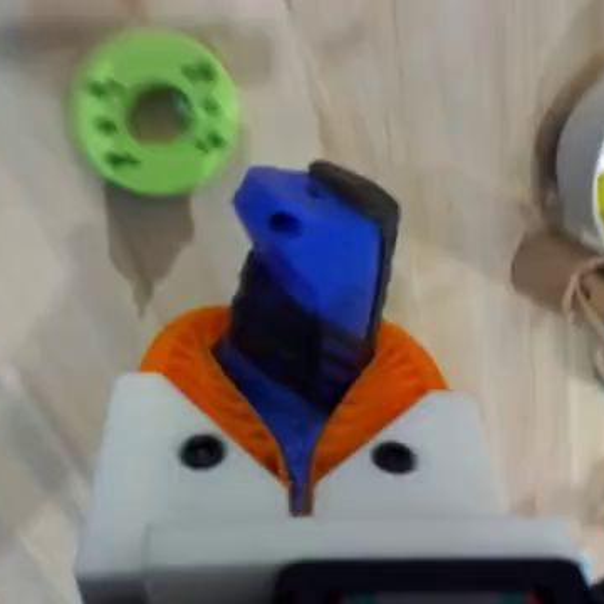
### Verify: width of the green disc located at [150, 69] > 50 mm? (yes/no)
yes

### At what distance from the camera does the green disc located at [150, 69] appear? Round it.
roughly 32 cm

